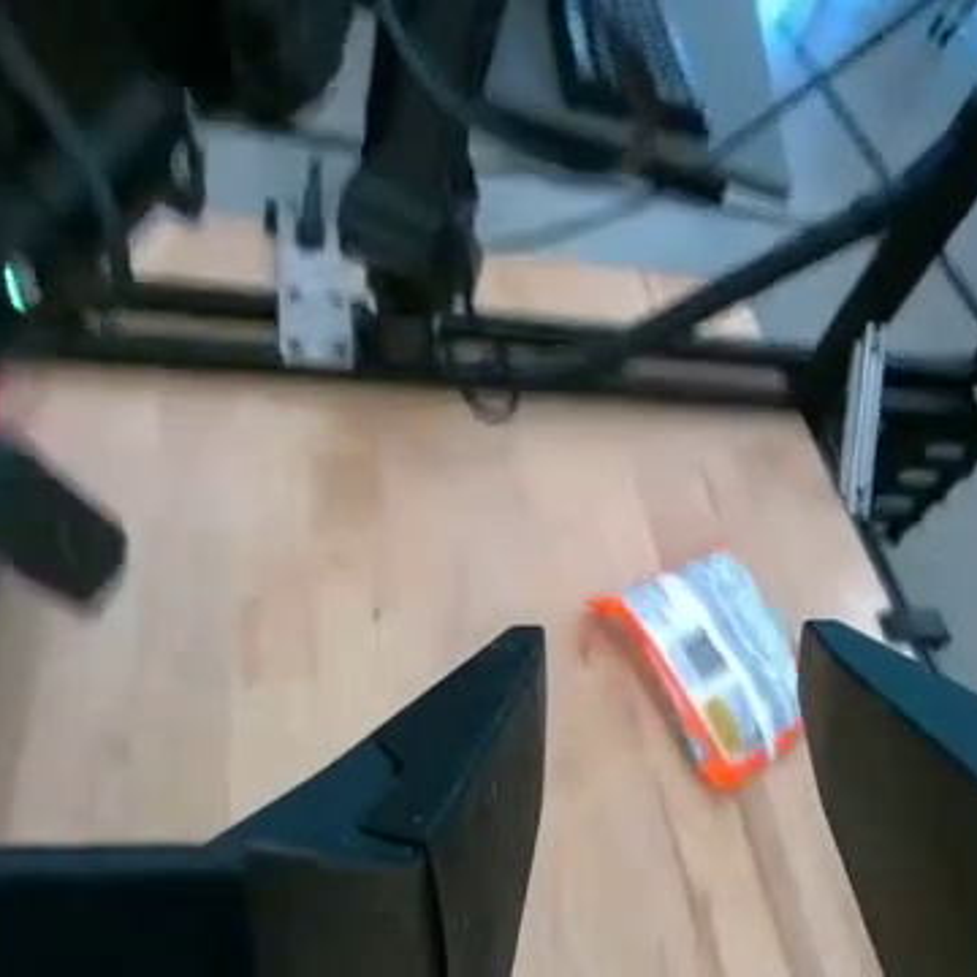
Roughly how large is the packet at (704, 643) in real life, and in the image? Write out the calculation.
Real size ≈ 13.2 cm
Opposite edges: (661, 576), (777, 756)
Apparent size = √((777 − 661)² + (756 − 576)²) = 214 px
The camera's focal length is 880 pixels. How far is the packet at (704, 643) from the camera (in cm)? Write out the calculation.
Distance from the camera = focal length × real size ÷ apparent size = 880 × 13.2 ÷ 214 = 54.3 cm
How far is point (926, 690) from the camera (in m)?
0.083
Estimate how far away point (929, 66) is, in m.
4.062
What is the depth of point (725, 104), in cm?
92.8
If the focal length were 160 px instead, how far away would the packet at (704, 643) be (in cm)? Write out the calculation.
Distance from the camera = focal length × real size ÷ apparent size = 160 × 13.2 ÷ 214 = 9.9 cm
